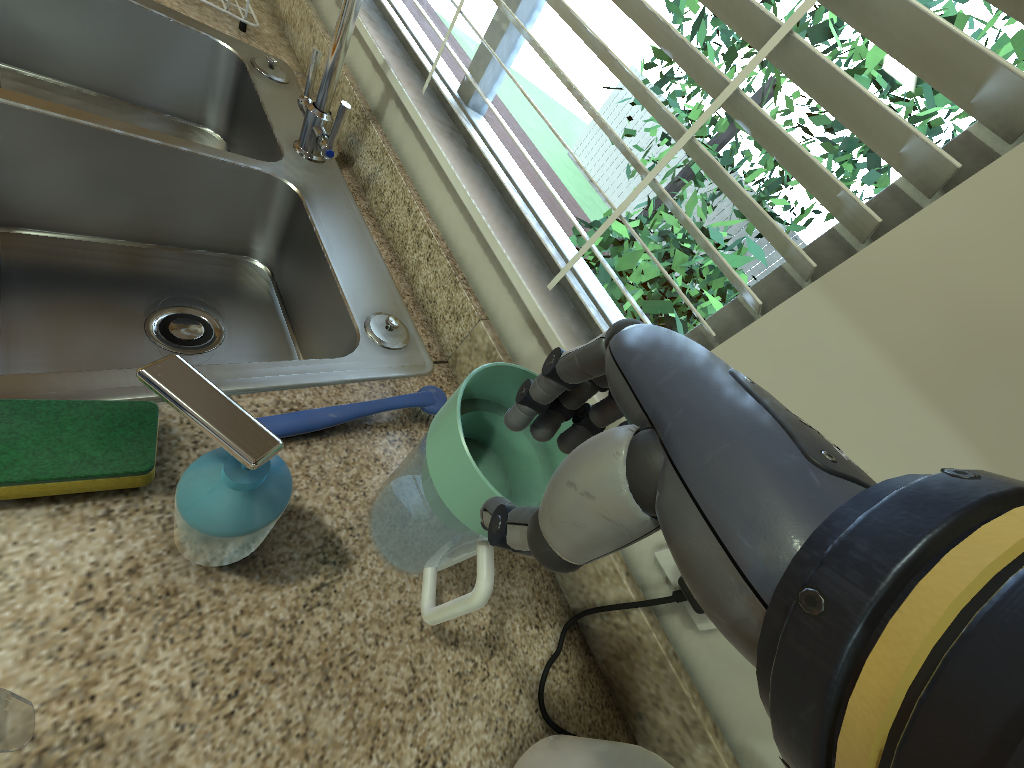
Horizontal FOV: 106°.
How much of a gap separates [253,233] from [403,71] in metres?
0.383

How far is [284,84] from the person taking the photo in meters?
0.777

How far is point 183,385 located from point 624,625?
1.555 ft

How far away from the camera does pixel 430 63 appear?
691 mm

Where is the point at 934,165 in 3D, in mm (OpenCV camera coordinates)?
(302, -156, 274)

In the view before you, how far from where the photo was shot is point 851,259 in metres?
0.295

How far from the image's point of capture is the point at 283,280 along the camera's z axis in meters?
0.686

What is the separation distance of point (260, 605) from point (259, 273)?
1.960ft

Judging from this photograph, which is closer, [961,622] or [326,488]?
[961,622]

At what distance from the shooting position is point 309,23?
81.7cm

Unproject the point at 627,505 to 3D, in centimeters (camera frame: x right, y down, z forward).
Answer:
(2.8, 3.0, 9.4)

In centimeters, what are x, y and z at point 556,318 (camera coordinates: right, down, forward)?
(5.6, -8.3, 48.6)

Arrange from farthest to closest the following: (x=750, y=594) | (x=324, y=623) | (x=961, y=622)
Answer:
(x=324, y=623), (x=750, y=594), (x=961, y=622)

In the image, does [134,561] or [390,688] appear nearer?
[134,561]

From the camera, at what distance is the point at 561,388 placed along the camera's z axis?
183 mm

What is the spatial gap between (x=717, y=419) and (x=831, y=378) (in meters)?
0.311

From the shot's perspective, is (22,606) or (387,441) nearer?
(22,606)

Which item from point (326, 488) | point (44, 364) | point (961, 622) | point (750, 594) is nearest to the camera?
point (961, 622)

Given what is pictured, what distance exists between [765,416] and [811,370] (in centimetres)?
30.3

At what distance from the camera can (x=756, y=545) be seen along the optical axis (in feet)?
0.215

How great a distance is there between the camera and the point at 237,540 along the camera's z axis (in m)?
0.269

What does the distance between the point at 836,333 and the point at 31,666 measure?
601 millimetres

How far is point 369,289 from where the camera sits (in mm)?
593
